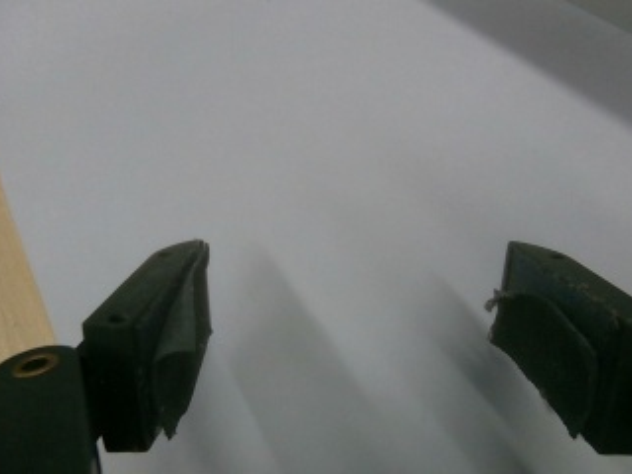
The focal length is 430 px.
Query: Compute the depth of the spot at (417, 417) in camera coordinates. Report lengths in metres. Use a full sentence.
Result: The depth of the spot at (417, 417) is 0.104 metres.
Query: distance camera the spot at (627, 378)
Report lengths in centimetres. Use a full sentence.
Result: Seen from the camera, the spot at (627, 378) lies at a depth of 6.4 centimetres.
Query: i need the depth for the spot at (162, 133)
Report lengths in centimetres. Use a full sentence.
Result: The spot at (162, 133) appears at a camera distance of 15.9 centimetres.
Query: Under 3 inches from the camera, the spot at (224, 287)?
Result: No
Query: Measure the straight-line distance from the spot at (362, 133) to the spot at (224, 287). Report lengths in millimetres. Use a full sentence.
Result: Measured point to point, the spot at (362, 133) and the spot at (224, 287) are 73 millimetres apart.
